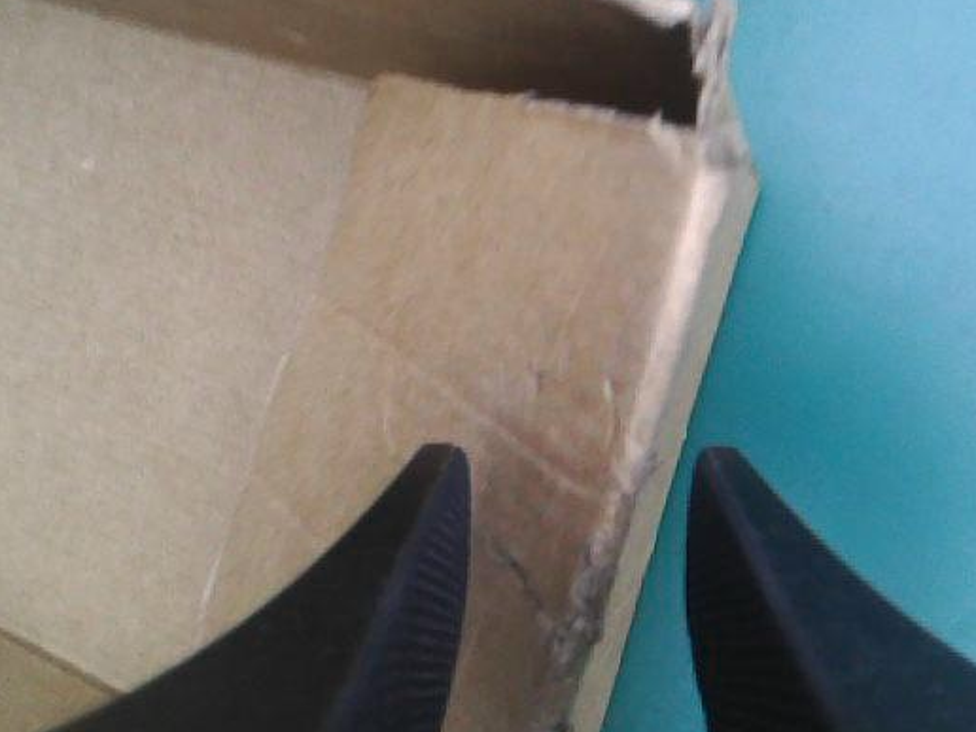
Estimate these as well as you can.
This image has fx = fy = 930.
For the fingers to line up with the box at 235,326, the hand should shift 3.2 in to the left.
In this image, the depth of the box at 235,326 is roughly 8.9 in.
